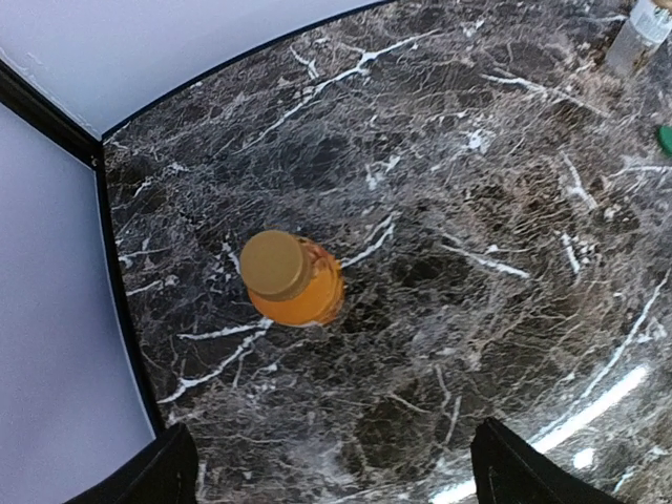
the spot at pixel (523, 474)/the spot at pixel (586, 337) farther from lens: the spot at pixel (586, 337)
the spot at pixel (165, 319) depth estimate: 0.328 metres
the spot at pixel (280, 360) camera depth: 0.302 metres
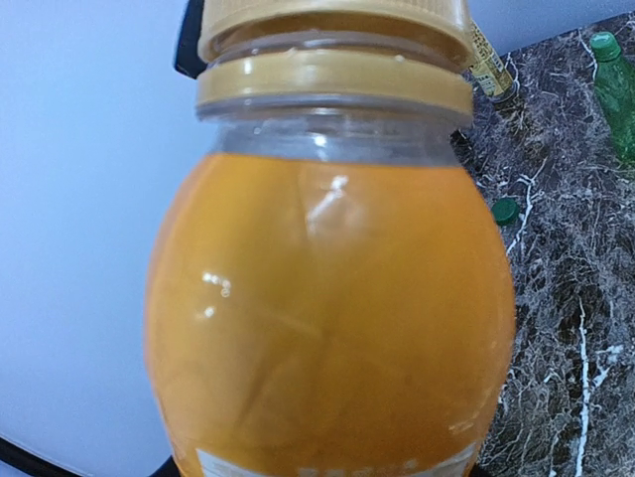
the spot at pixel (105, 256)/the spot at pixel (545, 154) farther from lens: the spot at pixel (105, 256)
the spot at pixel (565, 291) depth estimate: 0.285 metres
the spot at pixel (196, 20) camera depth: 0.097 metres
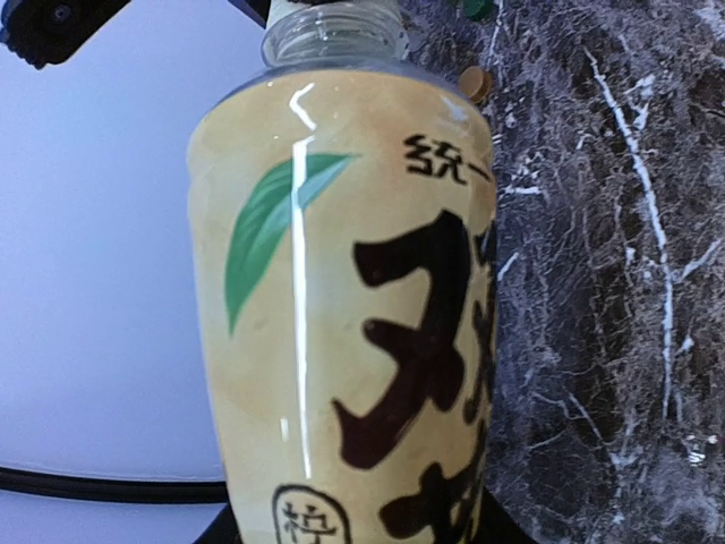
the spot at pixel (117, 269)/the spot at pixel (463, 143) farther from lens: the spot at pixel (117, 269)
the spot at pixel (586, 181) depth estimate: 0.246 metres
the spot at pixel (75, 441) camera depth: 0.471 metres
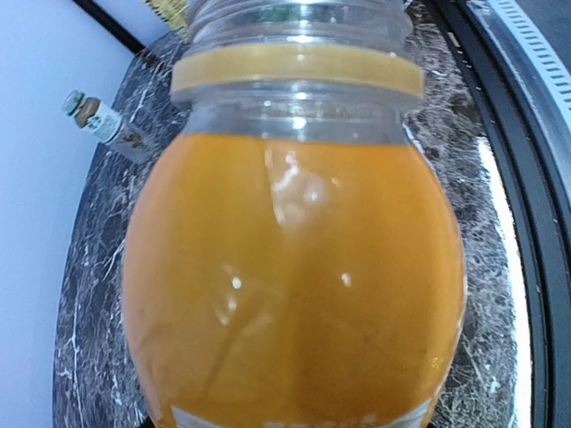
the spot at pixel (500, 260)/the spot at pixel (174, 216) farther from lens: the spot at pixel (500, 260)
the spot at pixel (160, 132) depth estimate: 0.503 metres
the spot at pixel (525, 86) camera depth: 0.242 metres
